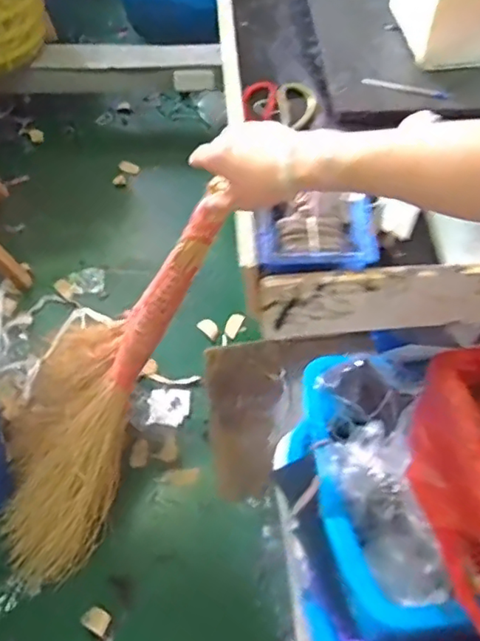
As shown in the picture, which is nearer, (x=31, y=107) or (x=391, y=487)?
(x=391, y=487)

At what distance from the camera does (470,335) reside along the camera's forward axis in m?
0.84

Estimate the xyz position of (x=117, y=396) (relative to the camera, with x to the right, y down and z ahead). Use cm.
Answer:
(-22.7, 13.5, 109.2)

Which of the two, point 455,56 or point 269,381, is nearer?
point 455,56

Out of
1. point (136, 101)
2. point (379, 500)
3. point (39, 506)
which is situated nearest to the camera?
point (379, 500)

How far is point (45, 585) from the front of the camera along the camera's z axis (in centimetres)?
127.1

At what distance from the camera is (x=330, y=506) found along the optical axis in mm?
766

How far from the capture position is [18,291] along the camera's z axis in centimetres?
158.9

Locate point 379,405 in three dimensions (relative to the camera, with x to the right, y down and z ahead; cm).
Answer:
(21.9, 12.9, 90.0)

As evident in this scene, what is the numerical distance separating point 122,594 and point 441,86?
1.18 meters

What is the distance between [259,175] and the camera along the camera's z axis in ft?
1.48

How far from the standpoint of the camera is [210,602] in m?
1.28

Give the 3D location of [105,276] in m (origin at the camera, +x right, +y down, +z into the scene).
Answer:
(-0.381, -0.130, 1.608)

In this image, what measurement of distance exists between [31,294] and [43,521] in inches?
24.19

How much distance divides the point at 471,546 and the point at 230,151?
1.758 ft

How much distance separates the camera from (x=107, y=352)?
1190 mm

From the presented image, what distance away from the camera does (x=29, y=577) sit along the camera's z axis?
1274 millimetres

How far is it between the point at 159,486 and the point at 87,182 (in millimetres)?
1004

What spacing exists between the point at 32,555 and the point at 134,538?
210 millimetres

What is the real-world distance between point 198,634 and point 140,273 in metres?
0.87

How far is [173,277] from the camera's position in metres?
0.86

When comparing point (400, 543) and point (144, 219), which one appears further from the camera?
point (144, 219)

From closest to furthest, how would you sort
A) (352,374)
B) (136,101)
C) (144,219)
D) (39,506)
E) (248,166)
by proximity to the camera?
(248,166) < (352,374) < (39,506) < (144,219) < (136,101)
